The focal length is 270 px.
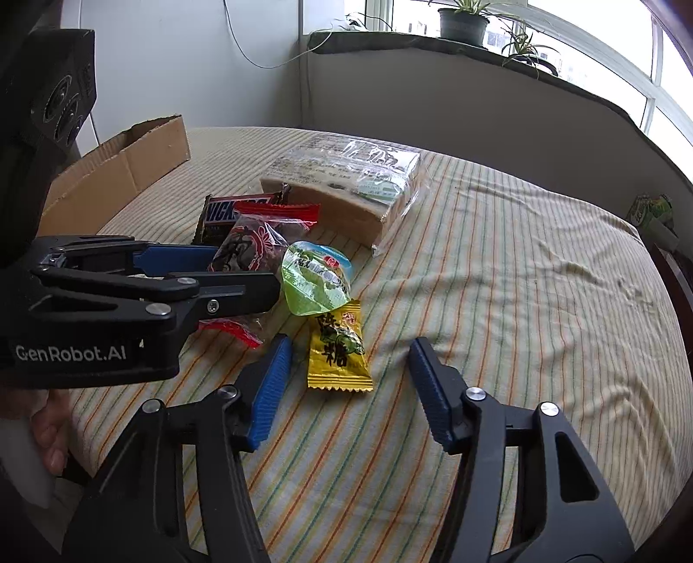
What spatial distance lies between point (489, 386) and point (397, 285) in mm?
74

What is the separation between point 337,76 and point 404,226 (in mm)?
666

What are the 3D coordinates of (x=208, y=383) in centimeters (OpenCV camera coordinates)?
(-6.4, 5.1, 10.4)

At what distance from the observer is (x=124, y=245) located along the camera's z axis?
0.104 meters

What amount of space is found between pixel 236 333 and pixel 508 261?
17.7 cm

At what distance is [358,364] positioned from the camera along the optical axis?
0.359ft

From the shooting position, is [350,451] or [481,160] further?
[481,160]

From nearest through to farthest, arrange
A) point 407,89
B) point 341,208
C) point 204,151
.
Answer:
point 341,208, point 204,151, point 407,89

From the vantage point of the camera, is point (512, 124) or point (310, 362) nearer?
point (310, 362)

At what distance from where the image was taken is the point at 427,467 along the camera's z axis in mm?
82

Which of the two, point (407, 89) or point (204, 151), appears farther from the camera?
point (407, 89)

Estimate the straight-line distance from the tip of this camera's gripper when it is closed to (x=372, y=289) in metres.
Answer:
0.033

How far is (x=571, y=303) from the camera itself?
13.9cm

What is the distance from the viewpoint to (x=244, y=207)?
0.150m

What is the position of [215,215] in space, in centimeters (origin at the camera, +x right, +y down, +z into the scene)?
(-8.8, -3.9, 15.8)

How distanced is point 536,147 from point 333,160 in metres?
0.640

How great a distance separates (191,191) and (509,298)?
28.5 cm

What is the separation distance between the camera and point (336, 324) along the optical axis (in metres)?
0.119

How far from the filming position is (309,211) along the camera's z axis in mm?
145

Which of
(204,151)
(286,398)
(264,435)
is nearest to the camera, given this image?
(264,435)

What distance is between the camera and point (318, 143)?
0.662ft

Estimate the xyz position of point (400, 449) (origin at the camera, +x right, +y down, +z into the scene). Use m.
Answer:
(0.021, 0.070, 0.088)

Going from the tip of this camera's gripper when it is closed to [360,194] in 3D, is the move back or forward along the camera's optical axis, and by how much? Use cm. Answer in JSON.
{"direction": "forward", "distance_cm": 3.0}

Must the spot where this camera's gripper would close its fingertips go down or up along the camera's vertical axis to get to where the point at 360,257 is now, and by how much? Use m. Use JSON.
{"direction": "up", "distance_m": 0.046}

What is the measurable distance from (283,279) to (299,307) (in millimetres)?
14

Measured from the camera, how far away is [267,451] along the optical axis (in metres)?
0.086

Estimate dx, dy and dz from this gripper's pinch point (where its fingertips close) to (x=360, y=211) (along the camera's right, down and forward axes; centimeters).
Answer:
(0.6, -7.4, 2.7)
